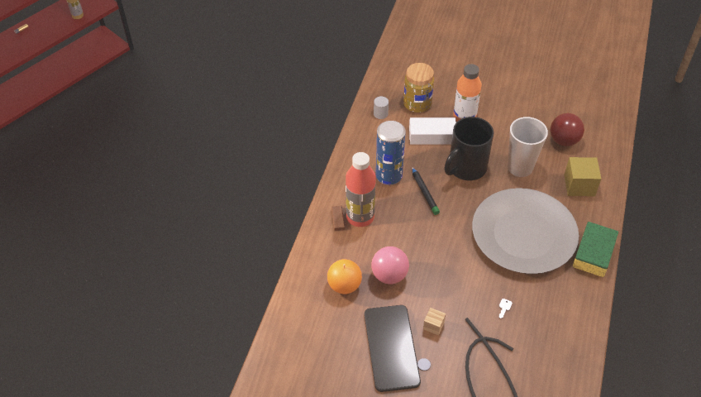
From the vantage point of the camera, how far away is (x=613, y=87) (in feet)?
6.074

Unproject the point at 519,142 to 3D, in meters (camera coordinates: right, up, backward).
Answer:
(0.317, 0.105, -1.612)

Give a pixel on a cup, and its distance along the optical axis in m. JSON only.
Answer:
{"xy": [522, 151], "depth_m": 1.628}

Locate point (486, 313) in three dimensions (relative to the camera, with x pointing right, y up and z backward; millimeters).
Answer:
(238, -200, -1505)

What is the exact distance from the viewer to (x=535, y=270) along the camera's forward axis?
153.9 centimetres

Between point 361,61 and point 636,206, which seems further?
point 361,61

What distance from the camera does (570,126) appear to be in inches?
66.77

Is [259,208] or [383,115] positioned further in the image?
[259,208]

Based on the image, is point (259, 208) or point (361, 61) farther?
point (361, 61)

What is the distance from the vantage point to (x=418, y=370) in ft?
4.690

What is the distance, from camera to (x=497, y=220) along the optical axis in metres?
1.625

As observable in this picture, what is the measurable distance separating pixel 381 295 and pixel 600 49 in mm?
820

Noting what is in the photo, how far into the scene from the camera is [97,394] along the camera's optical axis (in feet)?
7.946

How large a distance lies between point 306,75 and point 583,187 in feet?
5.726

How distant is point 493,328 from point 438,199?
0.965 ft

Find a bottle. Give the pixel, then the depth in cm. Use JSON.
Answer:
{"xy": [360, 191], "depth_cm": 153.8}

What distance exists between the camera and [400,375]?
4.667 ft

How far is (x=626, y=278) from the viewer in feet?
8.712

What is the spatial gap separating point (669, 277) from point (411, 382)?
5.010 feet
